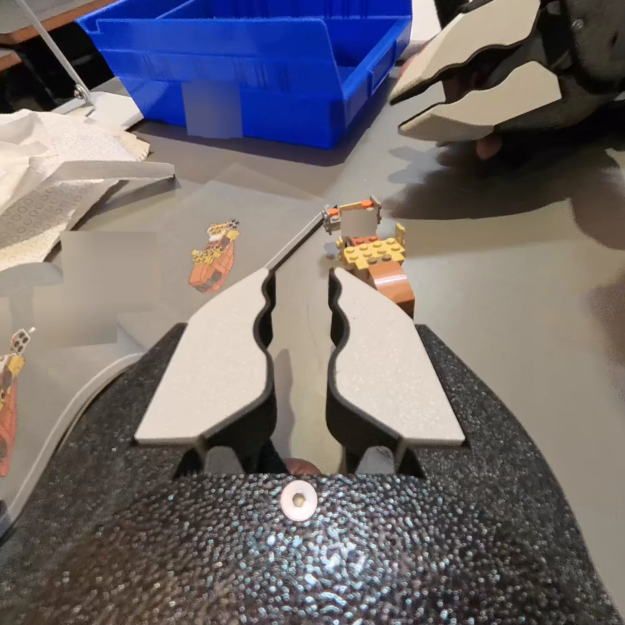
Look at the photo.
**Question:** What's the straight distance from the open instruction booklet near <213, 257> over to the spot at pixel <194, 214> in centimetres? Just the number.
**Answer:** 6.0

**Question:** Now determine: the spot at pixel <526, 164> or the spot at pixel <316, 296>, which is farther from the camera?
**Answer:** spot at pixel <526, 164>

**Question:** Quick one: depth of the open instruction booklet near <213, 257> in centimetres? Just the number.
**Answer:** 22.7

